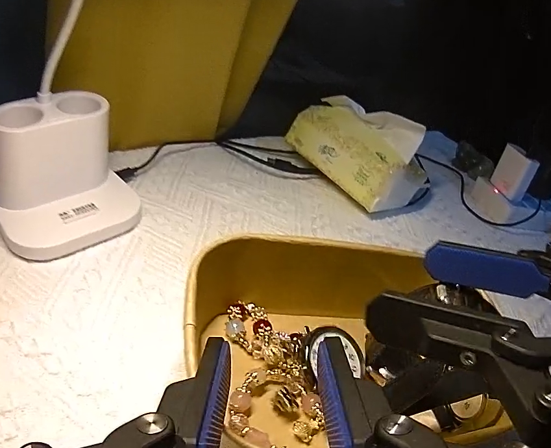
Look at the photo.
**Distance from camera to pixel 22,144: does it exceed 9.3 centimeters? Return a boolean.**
true

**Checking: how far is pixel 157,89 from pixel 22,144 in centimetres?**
14.4

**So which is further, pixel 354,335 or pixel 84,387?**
pixel 354,335

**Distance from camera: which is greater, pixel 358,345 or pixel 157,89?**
pixel 157,89

